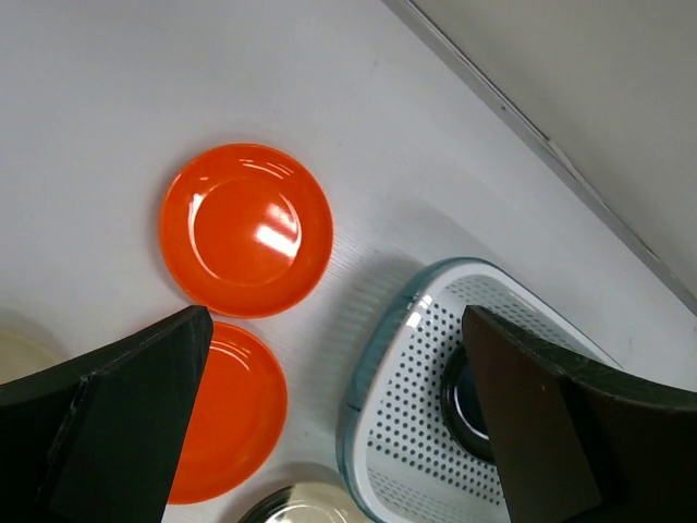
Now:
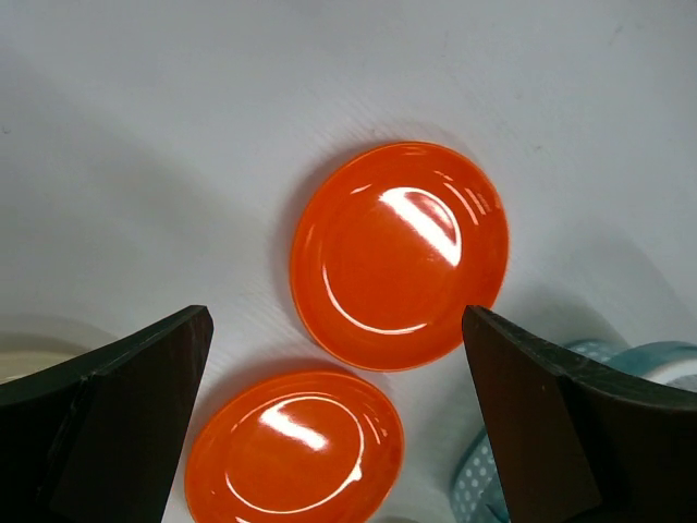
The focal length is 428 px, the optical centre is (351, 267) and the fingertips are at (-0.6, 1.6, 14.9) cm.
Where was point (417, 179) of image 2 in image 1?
[250, 170]
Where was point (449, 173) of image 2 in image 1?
[273, 165]
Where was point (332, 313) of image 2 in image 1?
[204, 276]
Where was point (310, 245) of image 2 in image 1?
[177, 224]
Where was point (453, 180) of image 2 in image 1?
[277, 170]
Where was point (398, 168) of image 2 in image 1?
[233, 162]
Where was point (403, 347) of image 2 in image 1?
[265, 296]
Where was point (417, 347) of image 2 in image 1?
[276, 296]
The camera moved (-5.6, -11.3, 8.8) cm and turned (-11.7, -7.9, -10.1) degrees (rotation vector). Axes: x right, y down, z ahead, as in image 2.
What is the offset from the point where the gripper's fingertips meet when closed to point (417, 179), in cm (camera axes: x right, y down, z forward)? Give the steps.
In image 1: (250, 170)
Lens distortion: small
With the camera's turn undone = (250, 170) rotated by (11.7, 7.9, 10.1) degrees = (333, 63)
Disparity in y = 63 - 179 = -116 px
Pixels from centre = 63 - 267 = -204 px
Depth = (focal length * move down - pixels from centre * move ahead) / disparity = (428 * (-11.3) - (-204) * 8.8) / (-116) = (-4836.4 - (-1795.2)) / (-116) = -3041.2 / (-116) = 26.2 cm
Right of the camera = (x - centre x) * depth / focal length = (417 - 351) * 26.2 / 428 = 4.0 cm
Down from the camera = (y - centre y) * depth / focal length = (179 - 267) * 26.2 / 428 = -5.4 cm
Offset = (right, down, depth) - fingertips = (4.0, -5.4, 26.2) - (-0.6, 1.6, 14.9) = (4.6, -7.0, 11.3) cm
Between the fingers? no
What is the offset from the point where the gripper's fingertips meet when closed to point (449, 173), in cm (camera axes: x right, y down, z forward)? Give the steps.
In image 1: (273, 165)
Lens distortion: small
With the camera's turn undone = (273, 165) rotated by (11.7, 7.9, 10.1) degrees = (357, 61)
Disparity in y = 61 - 173 = -112 px
Pixels from centre = 61 - 267 = -206 px
Depth = (focal length * move down - pixels from centre * move ahead) / disparity = (428 * (-11.3) - (-206) * 8.8) / (-112) = (-4836.4 - (-1812.8)) / (-112) = -3023.6 / (-112) = 27.0 cm
Right of the camera = (x - centre x) * depth / focal length = (449 - 351) * 27.0 / 428 = 6.2 cm
Down from the camera = (y - centre y) * depth / focal length = (173 - 267) * 27.0 / 428 = -5.9 cm
Offset = (right, down, depth) - fingertips = (6.2, -5.9, 27.0) - (-0.6, 1.6, 14.9) = (6.8, -7.5, 12.1) cm
Between the fingers? no
